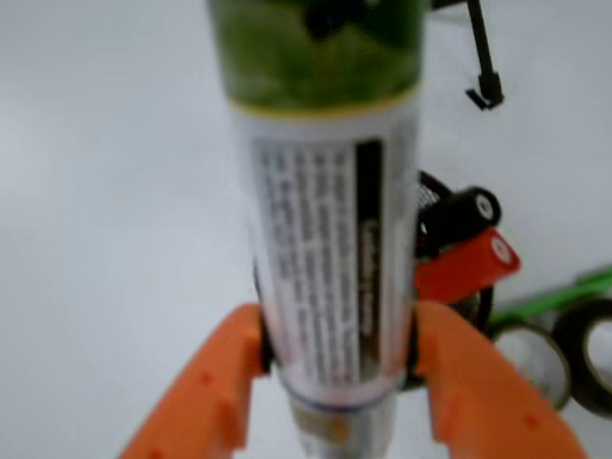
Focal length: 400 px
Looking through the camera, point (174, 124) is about 0.302 m away.
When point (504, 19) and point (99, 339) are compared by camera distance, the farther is point (504, 19).
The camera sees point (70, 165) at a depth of 0.290 m.
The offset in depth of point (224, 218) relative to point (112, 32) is -0.065 m.
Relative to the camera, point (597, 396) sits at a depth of 0.213 m.
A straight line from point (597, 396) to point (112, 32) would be 0.421 m long.
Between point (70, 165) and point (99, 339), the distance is 0.127 m.
